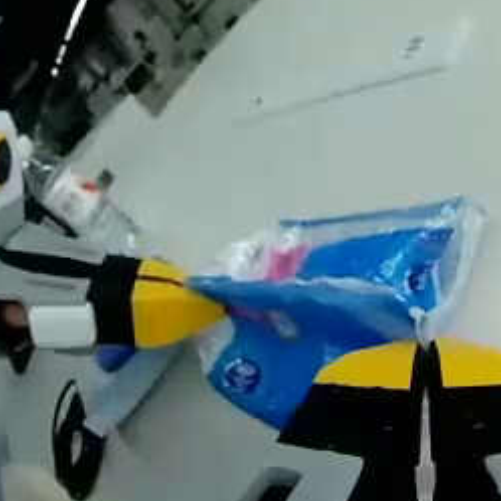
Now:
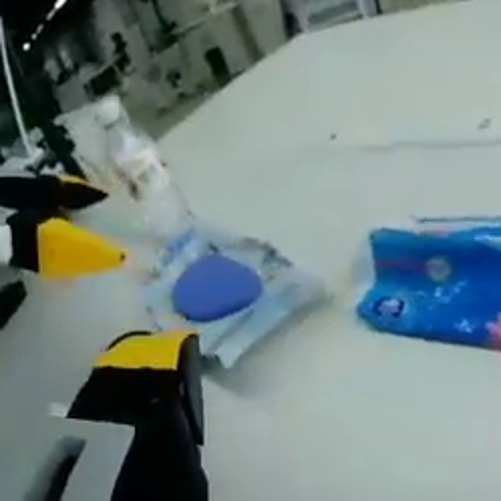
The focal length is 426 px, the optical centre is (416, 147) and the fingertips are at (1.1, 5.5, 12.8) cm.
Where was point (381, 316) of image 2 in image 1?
[235, 388]
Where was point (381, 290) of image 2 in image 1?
[236, 349]
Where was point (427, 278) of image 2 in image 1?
[276, 332]
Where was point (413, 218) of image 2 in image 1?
[288, 222]
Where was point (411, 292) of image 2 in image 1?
[262, 354]
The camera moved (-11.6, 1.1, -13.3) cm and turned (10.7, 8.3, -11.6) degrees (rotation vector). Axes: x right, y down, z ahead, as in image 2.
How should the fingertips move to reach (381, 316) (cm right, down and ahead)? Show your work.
In image 1: (235, 388)
Lens distortion: too large to triangulate
Depth ≈ 26.9 cm
Right of the camera ≈ -2.3 cm
Down from the camera ≈ 11.4 cm
From the fingertips = (right, down, depth) - fingertips = (-2.3, 11.4, 26.9) - (1.1, 5.5, 12.8) = (-3.4, 5.9, 14.1) cm
Between the fingers? no
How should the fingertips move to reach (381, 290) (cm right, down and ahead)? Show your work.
In image 1: (236, 349)
Lens distortion: too large to triangulate
Depth ≈ 28.5 cm
Right of the camera ≈ -2.4 cm
Down from the camera ≈ 10.0 cm
From the fingertips = (right, down, depth) - fingertips = (-2.4, 10.0, 28.5) - (1.1, 5.5, 12.8) = (-3.5, 4.5, 15.7) cm
Between the fingers? no
